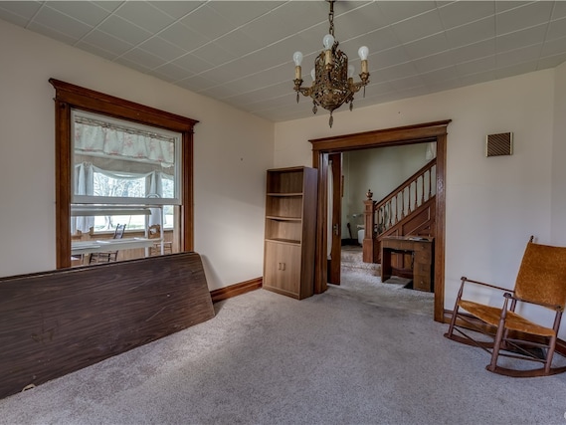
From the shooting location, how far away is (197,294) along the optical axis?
311 cm

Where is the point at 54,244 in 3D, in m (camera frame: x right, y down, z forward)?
(-1.90, 0.27, 2.40)

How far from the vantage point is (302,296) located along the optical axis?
12.8 ft

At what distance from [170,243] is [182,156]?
3.46 feet

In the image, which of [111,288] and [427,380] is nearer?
[427,380]

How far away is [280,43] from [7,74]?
2077mm

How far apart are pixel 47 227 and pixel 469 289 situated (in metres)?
4.06

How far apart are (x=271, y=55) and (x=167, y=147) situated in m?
1.57

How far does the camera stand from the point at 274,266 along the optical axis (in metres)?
4.22

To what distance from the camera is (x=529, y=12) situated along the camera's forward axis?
6.21ft

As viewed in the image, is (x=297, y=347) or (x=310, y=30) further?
(x=297, y=347)

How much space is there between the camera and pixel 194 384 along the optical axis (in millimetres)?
2009

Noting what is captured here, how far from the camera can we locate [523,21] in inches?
78.3

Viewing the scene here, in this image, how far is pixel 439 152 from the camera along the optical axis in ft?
10.5

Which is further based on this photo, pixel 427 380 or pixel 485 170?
pixel 485 170

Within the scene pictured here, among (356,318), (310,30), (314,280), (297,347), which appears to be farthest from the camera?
(314,280)

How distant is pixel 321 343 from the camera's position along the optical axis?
2.62 meters

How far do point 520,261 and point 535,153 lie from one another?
104 cm

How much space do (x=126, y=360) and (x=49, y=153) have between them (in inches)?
70.9

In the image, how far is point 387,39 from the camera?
225 cm

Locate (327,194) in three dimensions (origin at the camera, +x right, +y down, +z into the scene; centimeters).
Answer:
(68, -27, 436)

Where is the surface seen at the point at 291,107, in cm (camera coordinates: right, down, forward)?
(12, -142, 391)

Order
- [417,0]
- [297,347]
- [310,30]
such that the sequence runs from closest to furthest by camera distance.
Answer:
1. [417,0]
2. [310,30]
3. [297,347]
